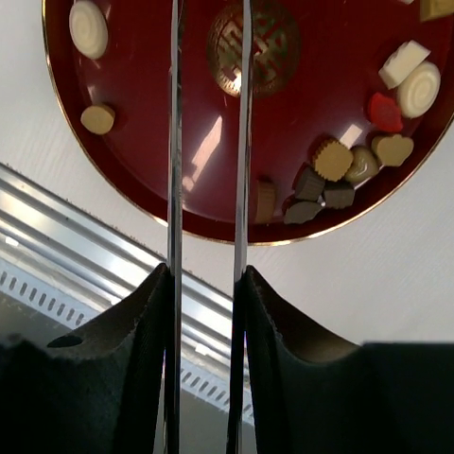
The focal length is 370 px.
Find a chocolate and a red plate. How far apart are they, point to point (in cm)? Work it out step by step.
Chocolate: pixel (339, 194), depth: about 29.2 cm
Red plate: pixel (323, 49), depth: about 27.1 cm
Offset in the image plane: about 10.6 cm
Depth offset = 29.2 - 27.1 = 2.1 cm
Straight-line distance = sqrt(offset in the image plane^2 + depth offset^2) = sqrt(10.6^2 + 2.1^2) = 10.8 cm
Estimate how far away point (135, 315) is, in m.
0.091
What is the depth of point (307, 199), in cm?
30.1
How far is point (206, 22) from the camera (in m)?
0.272
